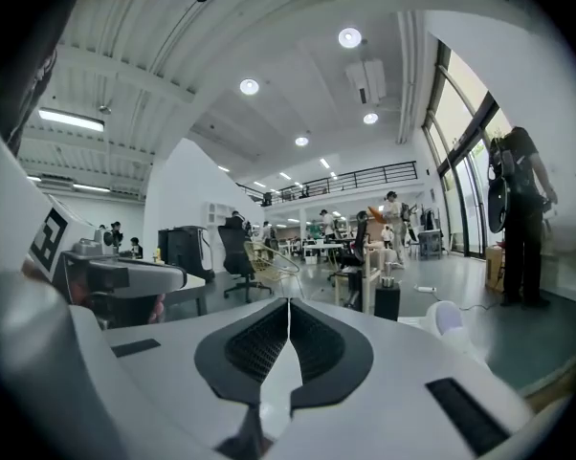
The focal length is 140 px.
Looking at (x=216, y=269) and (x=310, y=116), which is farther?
(x=310, y=116)

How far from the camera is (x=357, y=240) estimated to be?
6.517 ft

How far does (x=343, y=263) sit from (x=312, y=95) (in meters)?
5.00

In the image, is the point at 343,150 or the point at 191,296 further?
the point at 343,150

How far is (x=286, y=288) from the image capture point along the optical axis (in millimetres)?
2136

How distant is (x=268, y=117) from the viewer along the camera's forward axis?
14.933 ft

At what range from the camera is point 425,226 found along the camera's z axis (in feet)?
11.67

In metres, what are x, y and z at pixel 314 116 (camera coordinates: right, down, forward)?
(0.936, -4.155, 4.413)

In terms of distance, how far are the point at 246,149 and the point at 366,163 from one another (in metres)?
5.60

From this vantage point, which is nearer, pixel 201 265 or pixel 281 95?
pixel 201 265

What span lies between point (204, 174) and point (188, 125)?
232.2 centimetres

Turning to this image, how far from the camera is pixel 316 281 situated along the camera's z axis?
239.2cm

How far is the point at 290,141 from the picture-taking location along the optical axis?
5854mm

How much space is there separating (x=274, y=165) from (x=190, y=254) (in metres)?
6.25

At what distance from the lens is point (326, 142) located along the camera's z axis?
5574 mm

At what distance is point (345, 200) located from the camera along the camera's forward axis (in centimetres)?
537.6

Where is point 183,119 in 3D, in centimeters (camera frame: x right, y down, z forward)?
(-141.9, -148.0, 140.9)

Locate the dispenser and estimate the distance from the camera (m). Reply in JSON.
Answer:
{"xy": [387, 298], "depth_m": 0.297}
